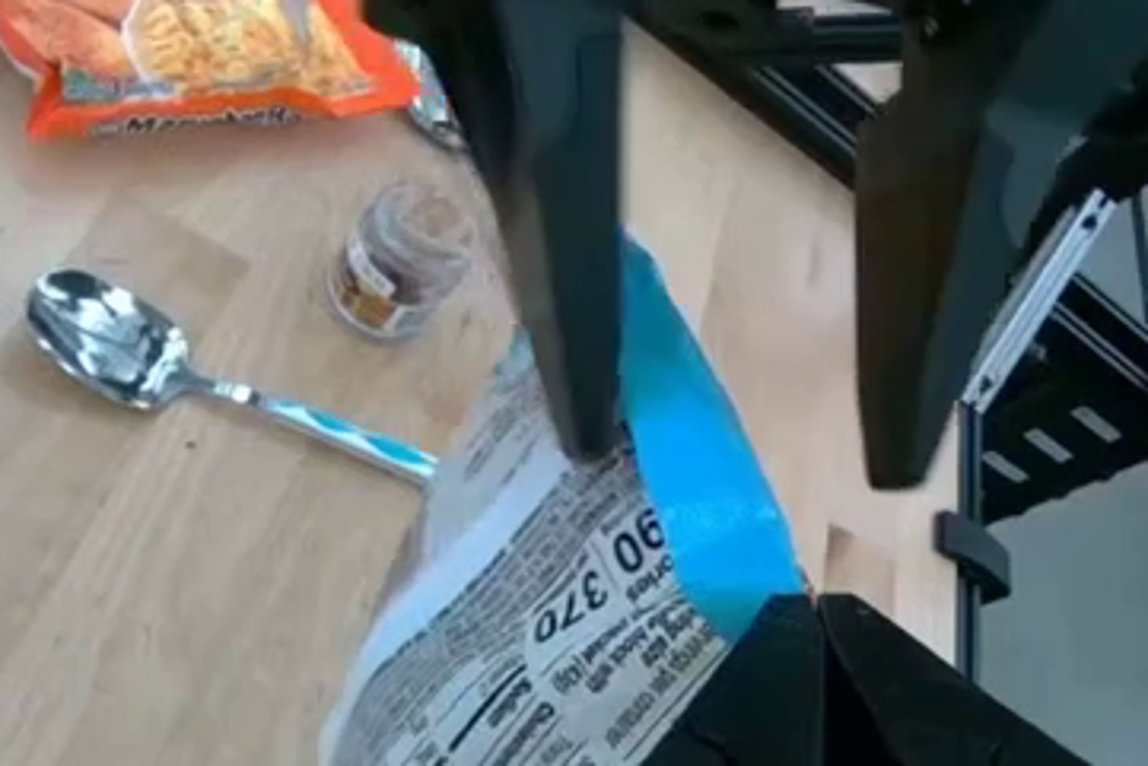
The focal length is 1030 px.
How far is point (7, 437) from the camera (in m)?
0.300
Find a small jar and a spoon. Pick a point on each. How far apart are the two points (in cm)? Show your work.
Small jar: pixel (405, 252), depth ≈ 35.5 cm
Spoon: pixel (116, 344), depth ≈ 31.2 cm
Gap across the image ≈ 8.4 cm
Depth gap = 35.5 - 31.2 = 4.3 cm
Distance = √(gap across the image² + depth gap²) = √(8.4² + 4.3²) = 9.4 cm
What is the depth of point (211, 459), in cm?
33.4
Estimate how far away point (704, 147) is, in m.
0.576
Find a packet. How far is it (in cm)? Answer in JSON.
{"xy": [166, 11], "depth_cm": 35.0}
